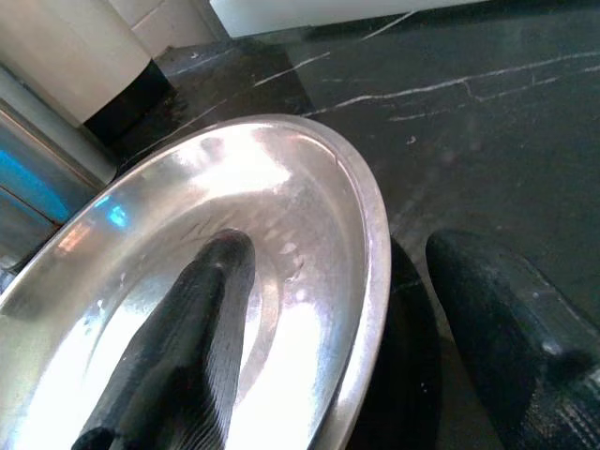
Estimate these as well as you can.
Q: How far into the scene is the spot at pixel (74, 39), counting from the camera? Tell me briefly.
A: The distance from the camera to the spot at pixel (74, 39) is 32.2 centimeters.
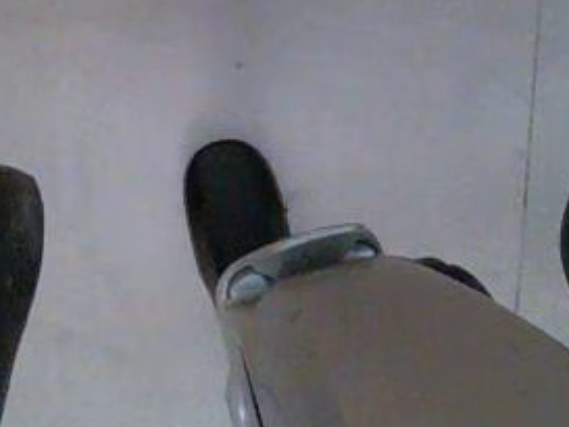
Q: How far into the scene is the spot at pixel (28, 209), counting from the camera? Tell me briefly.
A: The distance from the camera to the spot at pixel (28, 209) is 9.8 centimeters.
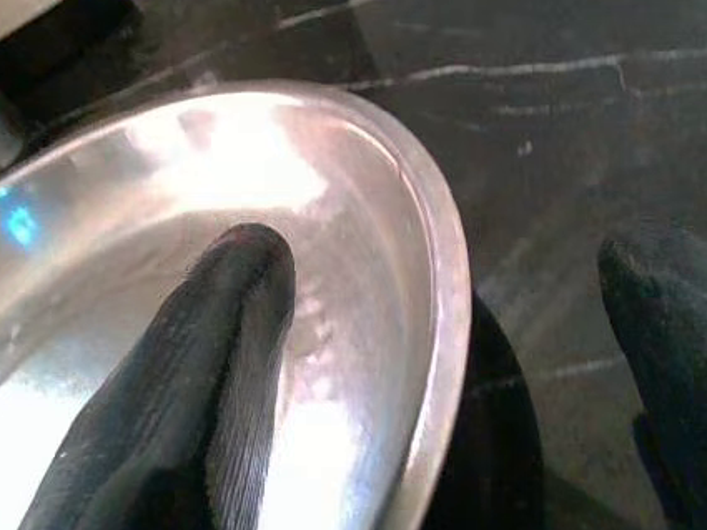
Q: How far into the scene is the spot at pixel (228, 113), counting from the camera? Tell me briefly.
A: The distance from the camera to the spot at pixel (228, 113) is 18.7 centimeters.
